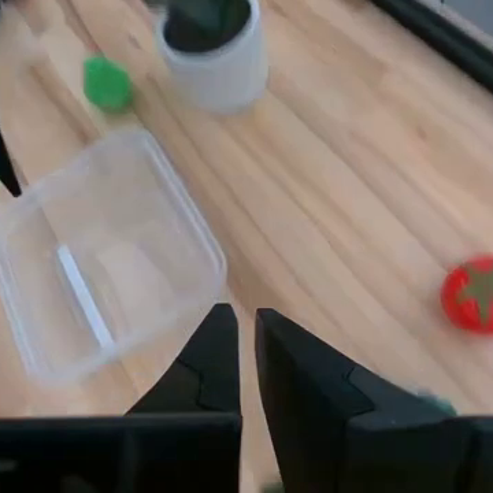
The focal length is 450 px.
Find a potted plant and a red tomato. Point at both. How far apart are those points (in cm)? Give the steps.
Potted plant: at (208, 29), depth: about 37.8 cm
Red tomato: at (489, 293), depth: about 28.5 cm
Offset in the image plane: about 28.1 cm
Depth offset = 37.8 - 28.5 = 9.3 cm
Total distance = sqrt(offset in the image plane^2 + depth offset^2) = sqrt(28.1^2 + 9.3^2) = 29.6 cm
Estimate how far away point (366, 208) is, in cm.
37.0
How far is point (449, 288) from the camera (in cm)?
30.1
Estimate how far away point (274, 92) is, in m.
0.433
